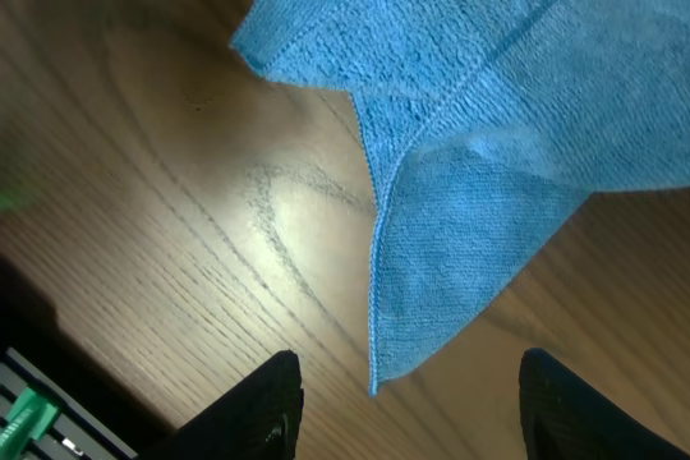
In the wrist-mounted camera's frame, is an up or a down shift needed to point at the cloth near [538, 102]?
up
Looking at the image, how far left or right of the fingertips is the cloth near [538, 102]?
right by 4.6 cm
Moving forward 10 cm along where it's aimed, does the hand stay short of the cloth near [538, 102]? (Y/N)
N
